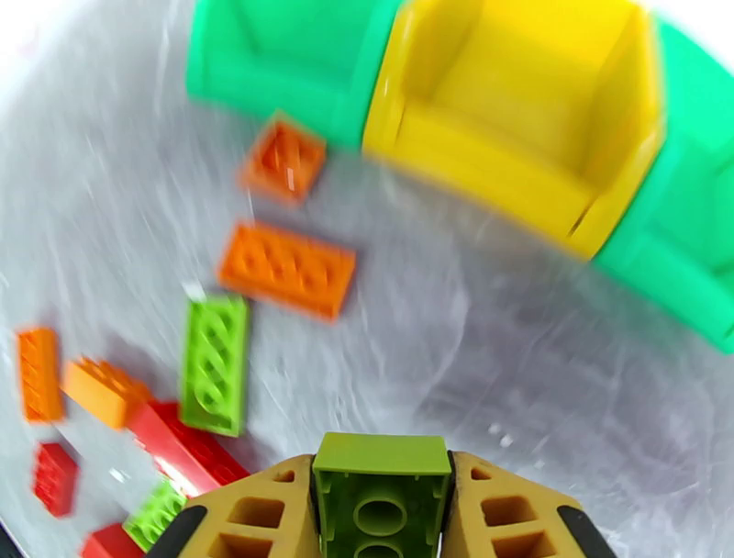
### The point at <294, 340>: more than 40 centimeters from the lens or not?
no

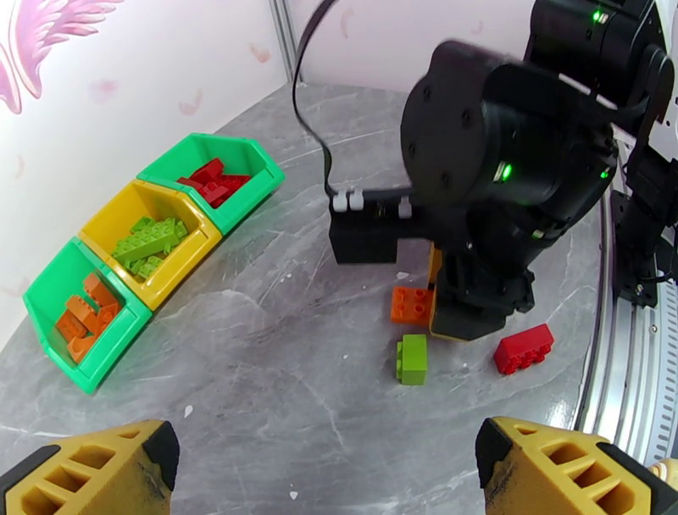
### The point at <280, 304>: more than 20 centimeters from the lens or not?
yes

